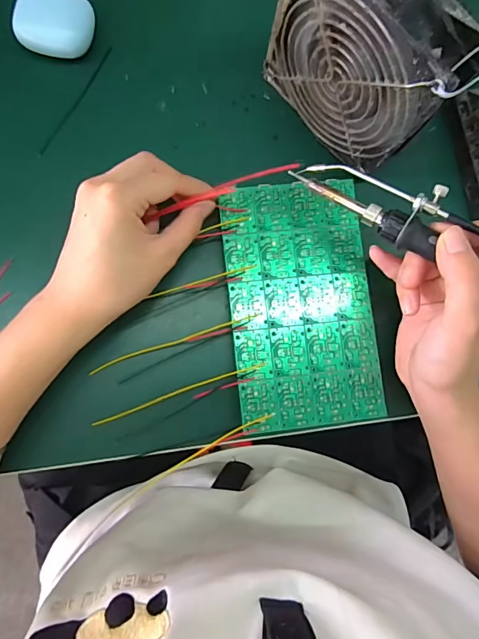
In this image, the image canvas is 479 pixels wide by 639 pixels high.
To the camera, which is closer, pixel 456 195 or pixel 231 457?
pixel 456 195

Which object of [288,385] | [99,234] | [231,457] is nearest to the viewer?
[99,234]

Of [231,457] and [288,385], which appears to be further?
[231,457]

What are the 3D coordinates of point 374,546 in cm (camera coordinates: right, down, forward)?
(8.8, 14.7, 28.1)

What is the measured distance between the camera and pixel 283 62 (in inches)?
11.63

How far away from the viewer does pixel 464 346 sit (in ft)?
0.79

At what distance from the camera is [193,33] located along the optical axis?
32.0 cm

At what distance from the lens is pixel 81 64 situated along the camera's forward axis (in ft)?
1.03

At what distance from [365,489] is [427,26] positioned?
1.296 ft

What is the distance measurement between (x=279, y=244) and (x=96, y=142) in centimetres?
16.0

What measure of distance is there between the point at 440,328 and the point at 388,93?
0.465ft

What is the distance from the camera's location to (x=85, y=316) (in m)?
0.25

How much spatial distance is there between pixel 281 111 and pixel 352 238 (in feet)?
0.38

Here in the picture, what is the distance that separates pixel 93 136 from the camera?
0.31 m

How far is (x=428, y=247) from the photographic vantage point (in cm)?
24.6

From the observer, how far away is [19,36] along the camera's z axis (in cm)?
29.5

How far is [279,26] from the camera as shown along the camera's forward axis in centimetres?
27.2

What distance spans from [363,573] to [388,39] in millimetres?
297

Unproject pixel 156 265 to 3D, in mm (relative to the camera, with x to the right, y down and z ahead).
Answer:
(-52, -35, 263)

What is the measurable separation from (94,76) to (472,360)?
0.33 m

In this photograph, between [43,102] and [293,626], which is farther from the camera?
[43,102]

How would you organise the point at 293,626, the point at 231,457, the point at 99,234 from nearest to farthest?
1. the point at 293,626
2. the point at 99,234
3. the point at 231,457

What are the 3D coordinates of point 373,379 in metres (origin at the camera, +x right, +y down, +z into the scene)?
(0.095, 0.042, 0.303)
